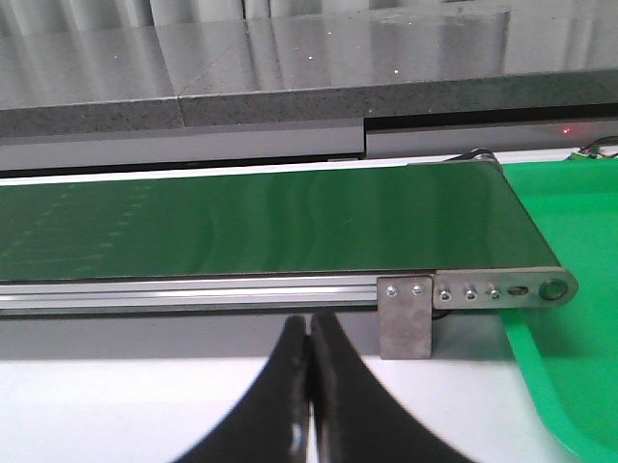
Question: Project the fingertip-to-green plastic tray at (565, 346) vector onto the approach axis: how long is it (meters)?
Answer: 0.156

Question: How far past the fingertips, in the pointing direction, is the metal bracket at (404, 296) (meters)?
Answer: 0.155

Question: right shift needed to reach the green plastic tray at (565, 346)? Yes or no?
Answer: Yes.

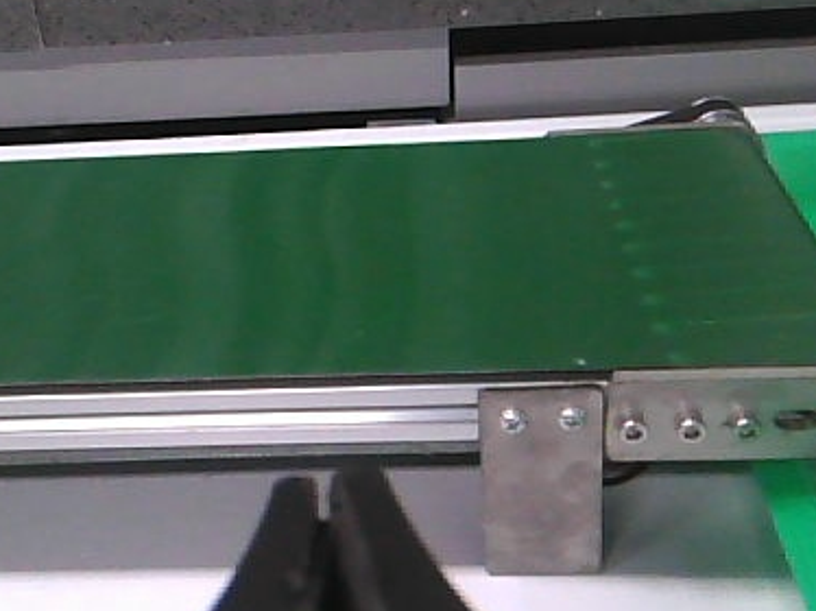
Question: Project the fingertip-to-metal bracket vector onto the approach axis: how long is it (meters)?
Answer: 0.155

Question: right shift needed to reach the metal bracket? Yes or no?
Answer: Yes.

